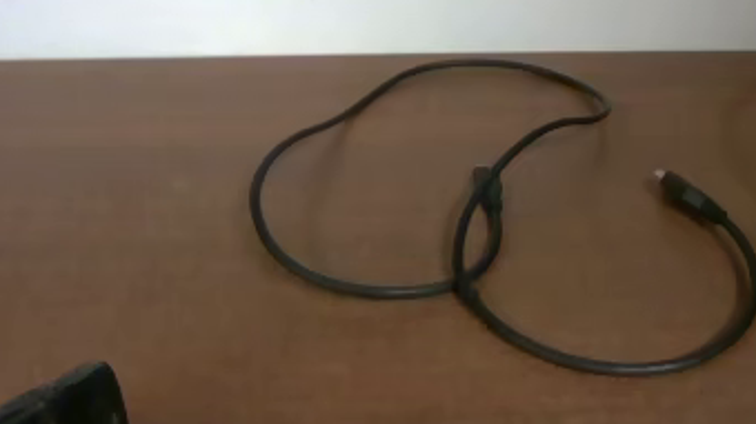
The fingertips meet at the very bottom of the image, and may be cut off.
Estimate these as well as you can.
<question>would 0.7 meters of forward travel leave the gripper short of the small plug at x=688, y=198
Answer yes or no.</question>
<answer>No.</answer>
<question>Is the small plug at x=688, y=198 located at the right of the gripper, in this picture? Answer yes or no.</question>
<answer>Yes.</answer>
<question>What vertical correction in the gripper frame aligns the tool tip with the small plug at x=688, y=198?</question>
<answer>Down 0.127 meters.</answer>
